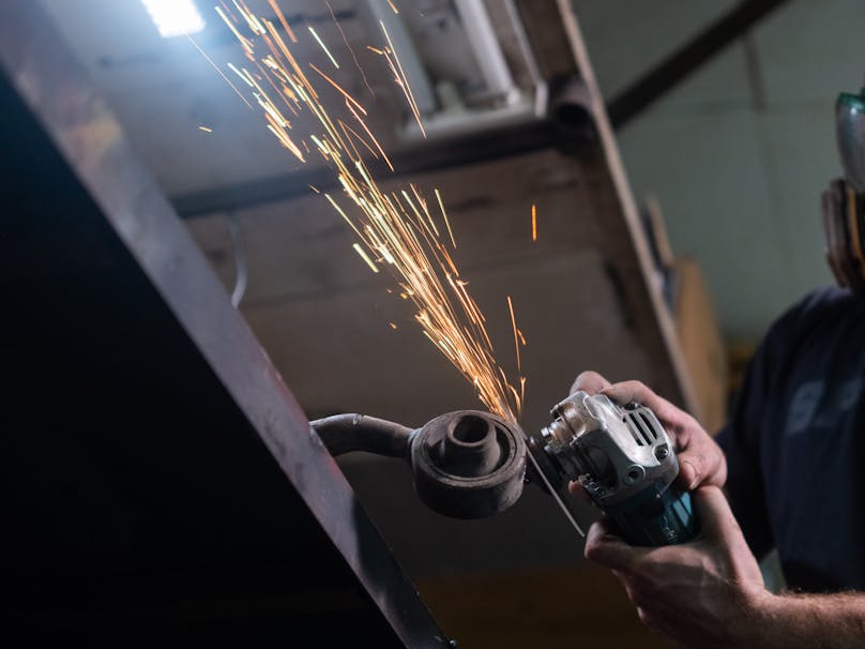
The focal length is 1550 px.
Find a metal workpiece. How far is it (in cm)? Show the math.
Pixel: (443, 456)
Endpoints: (312, 424), (525, 476)
Size in pixels = sqrt((525 - 312)**2 + (476 - 424)**2) = 219 px
Actual size ~ 13.5 cm
Depth = focal length * actual size / size in pixels = 1550 * 13.5 / 219 = 95.5 cm
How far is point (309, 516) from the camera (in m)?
0.854
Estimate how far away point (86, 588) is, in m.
0.933
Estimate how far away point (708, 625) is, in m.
1.086
